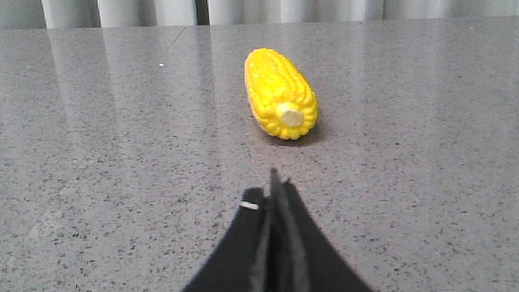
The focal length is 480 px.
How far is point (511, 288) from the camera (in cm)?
23.1
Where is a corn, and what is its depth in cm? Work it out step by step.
Pixel: (280, 91)
Edge pixels: (252, 111), (303, 77)
Size in pixels = √((303 - 252)² + (111 - 77)²) = 61 px
Real size ≈ 5.0 cm
Depth = focal length × real size / size in pixels = 480 × 5.0 / 61 = 39.3 cm
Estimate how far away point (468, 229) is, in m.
0.272
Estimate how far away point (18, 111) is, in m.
0.452
